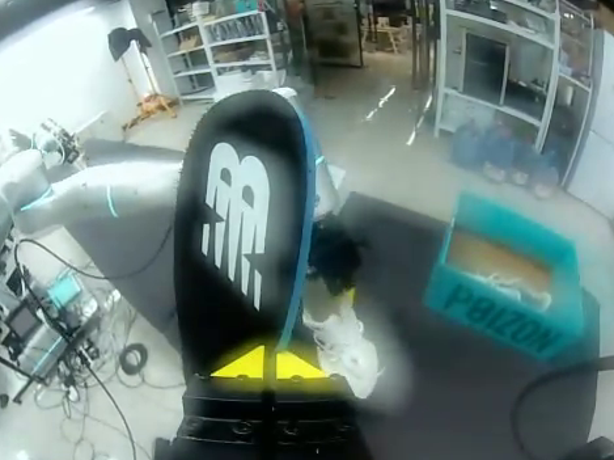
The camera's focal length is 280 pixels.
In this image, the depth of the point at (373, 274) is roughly two feet.
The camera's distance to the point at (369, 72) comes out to fifteen feet.
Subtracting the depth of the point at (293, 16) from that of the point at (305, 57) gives two feet.
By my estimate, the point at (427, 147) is eight feet from the camera.
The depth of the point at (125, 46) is ten feet.
